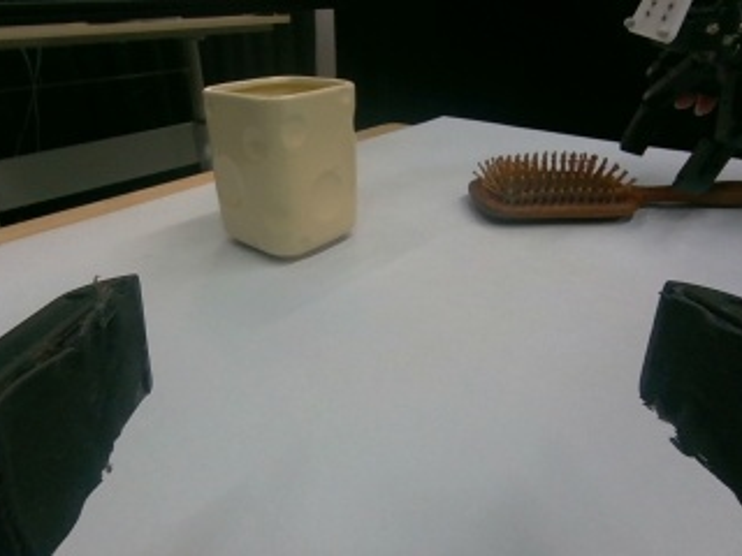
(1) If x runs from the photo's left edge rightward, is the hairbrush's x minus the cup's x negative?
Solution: no
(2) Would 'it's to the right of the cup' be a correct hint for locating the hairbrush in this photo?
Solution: yes
